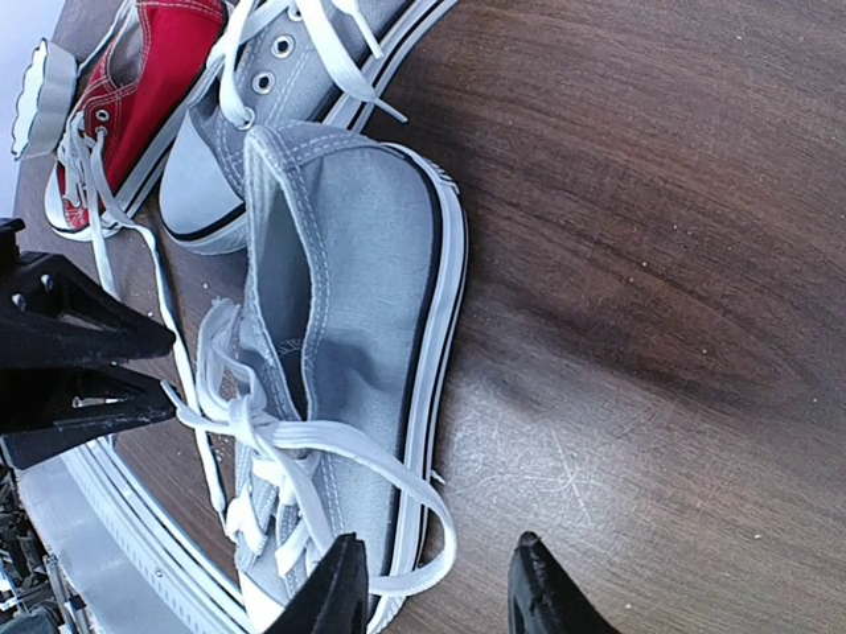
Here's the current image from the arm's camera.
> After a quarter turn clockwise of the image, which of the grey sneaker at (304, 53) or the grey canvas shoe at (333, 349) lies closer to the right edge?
the grey sneaker
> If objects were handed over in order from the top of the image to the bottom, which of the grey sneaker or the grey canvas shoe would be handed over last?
the grey canvas shoe
